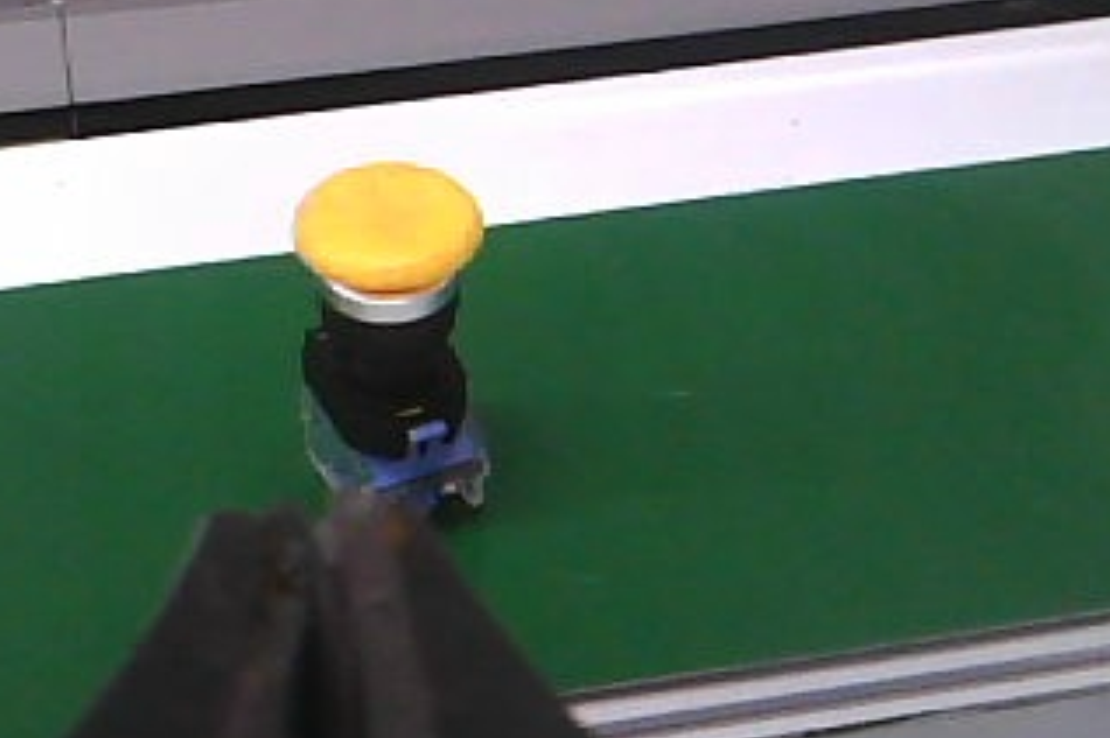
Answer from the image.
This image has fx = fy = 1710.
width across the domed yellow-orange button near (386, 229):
35 mm
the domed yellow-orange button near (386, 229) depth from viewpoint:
322 mm
